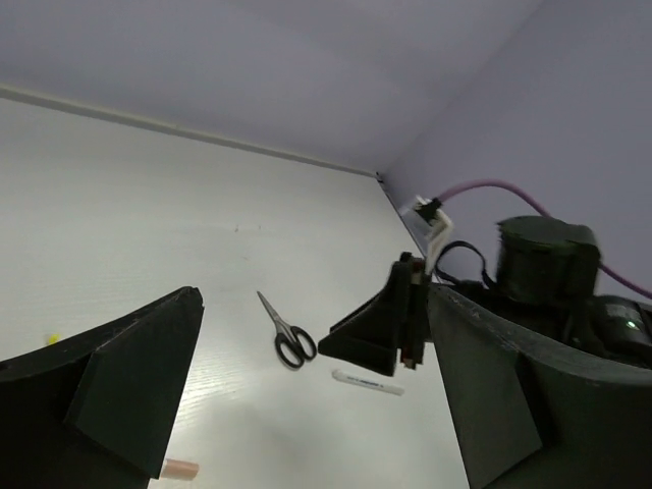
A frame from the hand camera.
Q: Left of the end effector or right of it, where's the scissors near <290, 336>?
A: Confirmed: left.
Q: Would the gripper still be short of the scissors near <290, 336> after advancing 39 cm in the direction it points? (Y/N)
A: N
